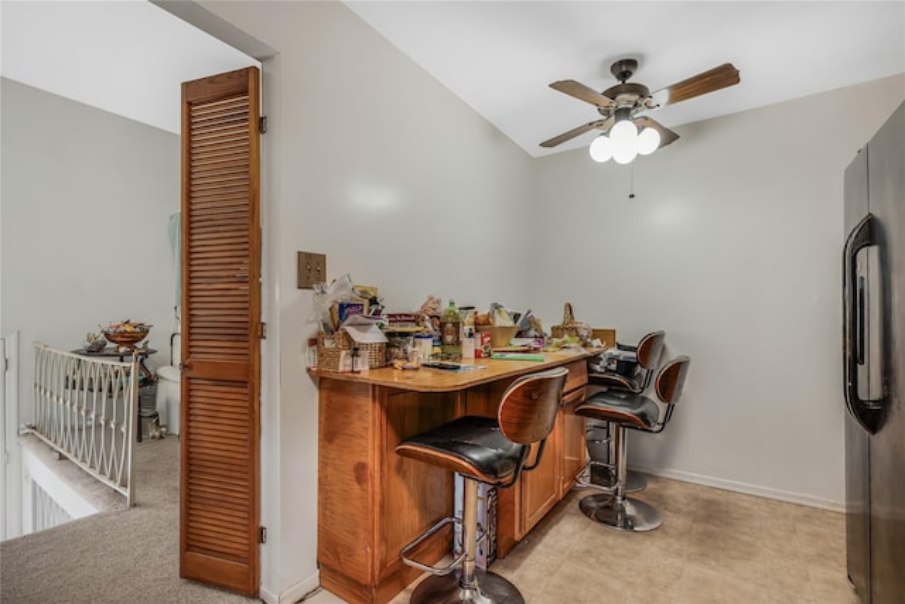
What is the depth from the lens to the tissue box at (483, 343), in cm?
220.9
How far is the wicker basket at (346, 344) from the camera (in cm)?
170.7
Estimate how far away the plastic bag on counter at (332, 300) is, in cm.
180.9
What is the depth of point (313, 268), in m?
1.766
